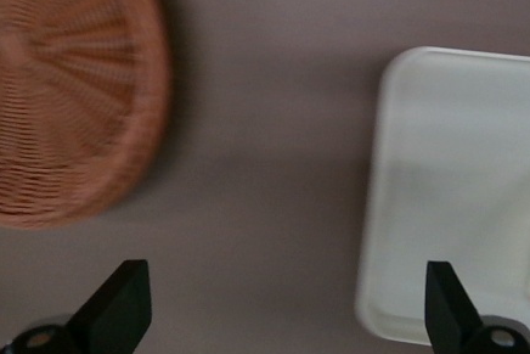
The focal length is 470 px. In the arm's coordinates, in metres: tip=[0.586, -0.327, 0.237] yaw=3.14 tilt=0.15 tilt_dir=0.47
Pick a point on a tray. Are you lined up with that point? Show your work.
Tray: pixel (457, 134)
Where the gripper would land: (348, 113)
Gap right in the picture ≈ 0.088 m
Gap up in the picture ≈ -0.016 m
Picture right, in the arm's axes = (cos(yaw), sin(yaw)) = (cos(3.14), sin(3.14)) = (-1.000, 0.002)
Picture up, in the arm's axes = (-sin(yaw), cos(yaw)) = (-0.002, -1.000)
Move = gap right × picture right + gap up × picture up = 0.088 × (-1.000, 0.002) + (-0.016) × (-0.002, -1.000) = (-0.088, 0.016) m
New position = tip + move = (0.586, -0.327) + (-0.088, 0.016) = (0.498, -0.311) m
Length of the move = √((-0.088)² + 0.016²) = 0.089 m
Lined up (within 0.02 m)? 0.089 ≥ 0.02, so no
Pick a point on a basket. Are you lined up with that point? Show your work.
Basket: pixel (33, 50)
Where the gripper would land: (348, 113)
Gap right in the picture ≈ -0.260 m
Gap up in the picture ≈ 0.055 m
Picture right, in the arm's axes = (cos(yaw), sin(yaw)) = (cos(3.14), sin(3.14)) = (-1.000, 0.002)
Picture up, in the arm's axes = (-sin(yaw), cos(yaw)) = (-0.002, -1.000)
Move = gap right × picture right + gap up × picture up = -0.260 × (-1.000, 0.002) + 0.055 × (-0.002, -1.000) = (0.260, -0.056) m
New position = tip + move = (0.586, -0.327) + (0.260, -0.056) = (0.846, -0.383) m
Length of the move = √(0.260² + (-0.056)²) = 0.266 m
Lined up (within 0.02 m)? 0.266 ≥ 0.02, so no
